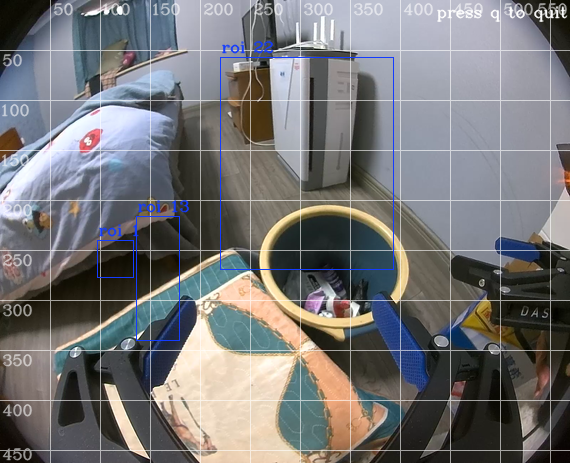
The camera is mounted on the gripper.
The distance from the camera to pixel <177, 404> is 9 inches.
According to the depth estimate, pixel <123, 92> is 17 inches from the camera.
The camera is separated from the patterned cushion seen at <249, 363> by 11 inches.
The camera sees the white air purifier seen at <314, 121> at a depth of 28 inches.
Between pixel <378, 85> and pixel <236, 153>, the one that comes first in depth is pixel <378, 85>.
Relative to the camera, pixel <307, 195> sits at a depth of 36 inches.
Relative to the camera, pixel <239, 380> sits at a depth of 10 inches.
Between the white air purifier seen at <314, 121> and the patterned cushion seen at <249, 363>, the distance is 30 inches.
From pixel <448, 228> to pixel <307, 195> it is 23 inches.
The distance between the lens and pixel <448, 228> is 23 inches.
